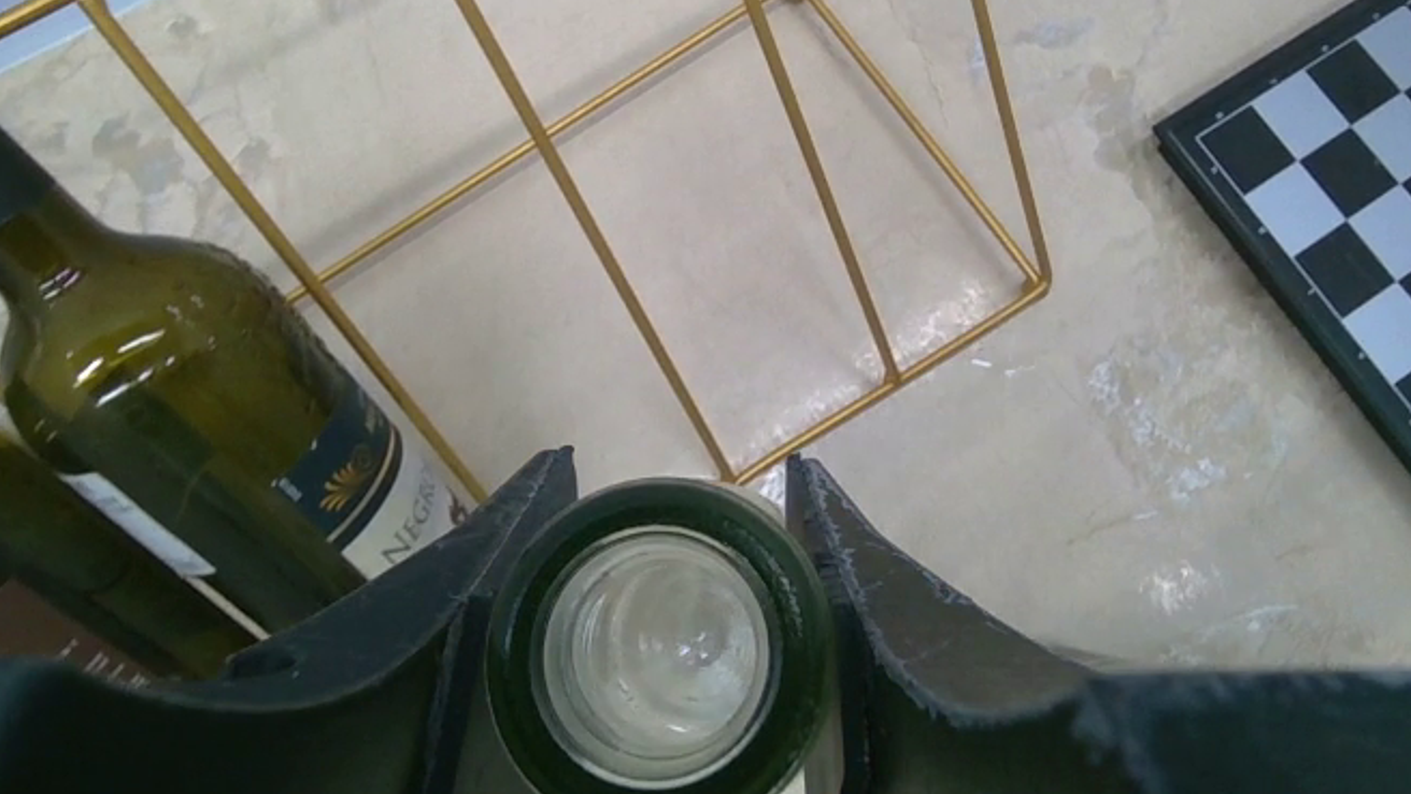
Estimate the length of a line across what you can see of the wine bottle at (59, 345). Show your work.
Physical span ~ 5.4 cm
Edge pixels: (9, 411), (143, 237)
Span in the image = sqrt((143 - 9)**2 + (411 - 237)**2) = 220 px
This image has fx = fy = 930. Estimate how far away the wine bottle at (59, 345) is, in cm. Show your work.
Depth = focal length * physical span / span in the image = 930 * 5.4 / 220 = 22.8 cm
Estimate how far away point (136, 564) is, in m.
0.272
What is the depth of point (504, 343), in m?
0.425
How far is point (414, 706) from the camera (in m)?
0.067
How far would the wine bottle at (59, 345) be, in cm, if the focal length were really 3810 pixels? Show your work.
Depth = focal length * physical span / span in the image = 3810 * 5.4 / 220 = 93.5 cm
